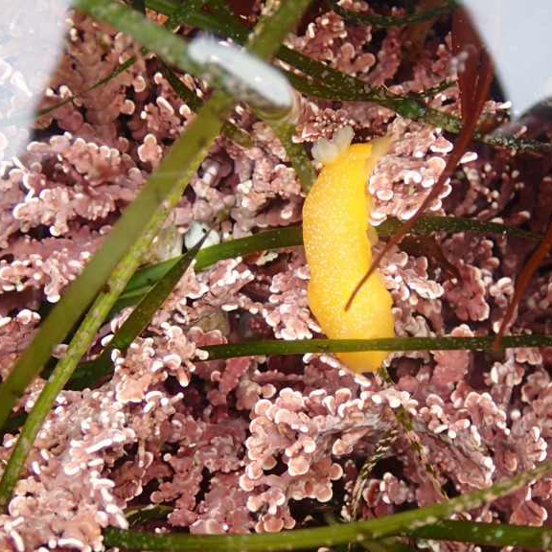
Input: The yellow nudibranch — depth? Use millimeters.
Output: 97 mm from the camera.
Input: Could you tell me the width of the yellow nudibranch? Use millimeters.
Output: I'd say 10 mm.
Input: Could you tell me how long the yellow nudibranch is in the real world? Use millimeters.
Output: I make the yellow nudibranch about 35 mm.
